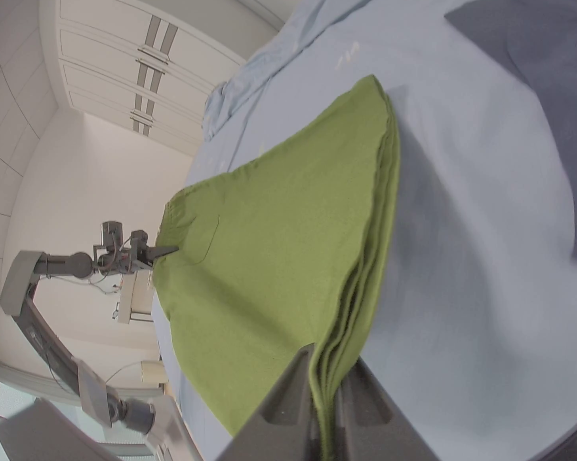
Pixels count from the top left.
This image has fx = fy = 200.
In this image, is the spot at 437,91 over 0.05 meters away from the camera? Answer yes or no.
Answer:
yes
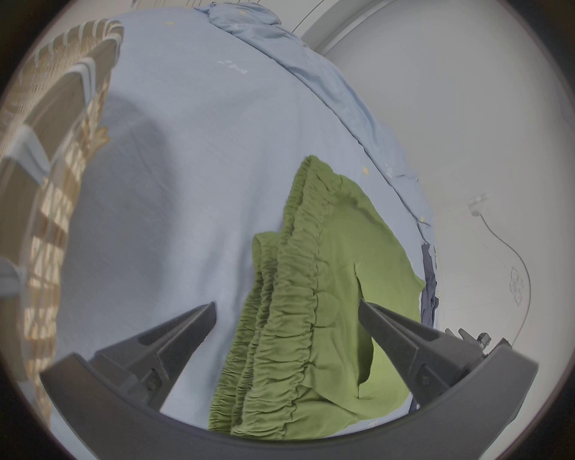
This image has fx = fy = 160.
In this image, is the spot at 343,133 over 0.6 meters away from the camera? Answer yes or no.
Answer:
no
